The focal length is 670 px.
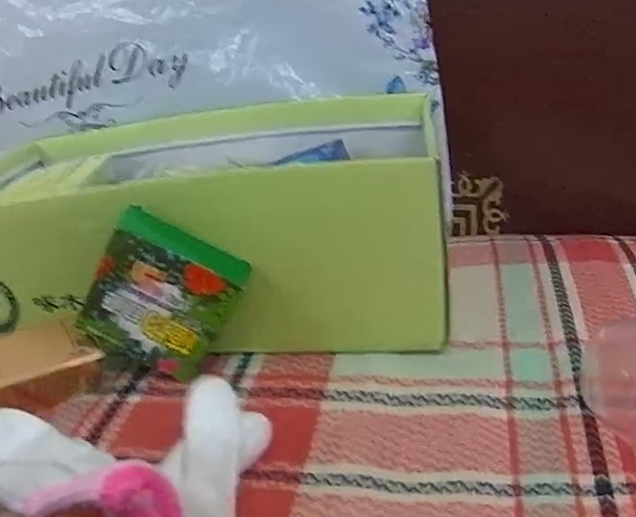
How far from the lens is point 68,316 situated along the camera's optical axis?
1.047 feet

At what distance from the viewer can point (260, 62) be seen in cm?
41.4

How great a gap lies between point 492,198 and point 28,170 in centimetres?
31.2

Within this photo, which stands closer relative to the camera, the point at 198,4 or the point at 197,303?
the point at 197,303

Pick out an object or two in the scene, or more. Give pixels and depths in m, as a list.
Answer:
- wooden headboard (574, 44): 0.383 m

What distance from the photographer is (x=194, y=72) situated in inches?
16.52

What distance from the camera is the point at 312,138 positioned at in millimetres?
419

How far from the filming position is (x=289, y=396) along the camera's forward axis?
0.28 m

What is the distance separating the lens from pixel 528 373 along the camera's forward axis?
0.28 meters

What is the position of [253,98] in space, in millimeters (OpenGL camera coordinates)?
(-38, 103, -422)

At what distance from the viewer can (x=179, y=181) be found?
0.910 ft

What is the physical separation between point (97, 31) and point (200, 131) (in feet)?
0.32

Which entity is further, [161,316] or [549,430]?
[161,316]

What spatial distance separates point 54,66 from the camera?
42.7cm

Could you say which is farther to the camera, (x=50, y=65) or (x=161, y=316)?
(x=50, y=65)

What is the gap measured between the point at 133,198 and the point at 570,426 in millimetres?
204

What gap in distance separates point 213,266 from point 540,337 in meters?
0.15

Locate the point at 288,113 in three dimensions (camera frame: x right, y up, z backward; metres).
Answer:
(-0.016, 0.091, -0.417)
